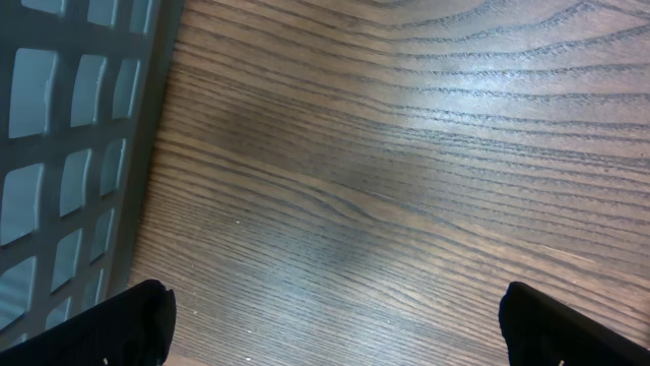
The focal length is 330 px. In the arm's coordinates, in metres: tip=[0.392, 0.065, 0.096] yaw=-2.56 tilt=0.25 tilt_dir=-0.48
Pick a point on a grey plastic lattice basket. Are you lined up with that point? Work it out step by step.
Grey plastic lattice basket: at (86, 47)
Where the gripper would land: (345, 199)
Gap right in the image ≈ -0.082 m
Gap up in the image ≈ 0.072 m
Image right, in the arm's axes = (cos(yaw), sin(yaw)) = (cos(-2.56), sin(-2.56)) = (-0.836, -0.549)
Image up, in the arm's axes = (-sin(yaw), cos(yaw)) = (0.549, -0.836)
Move = gap right × image right + gap up × image up = -0.082 × (-0.836, -0.549) + 0.072 × (0.549, -0.836) = (0.108, -0.015) m
Target = tip + move = (0.392, 0.065) + (0.108, -0.015) = (0.500, 0.050) m
Length of the move = √(0.108² + (-0.015)²) = 0.109 m
Lined up (within 0.02 m)? 0.109 ≥ 0.02, so no
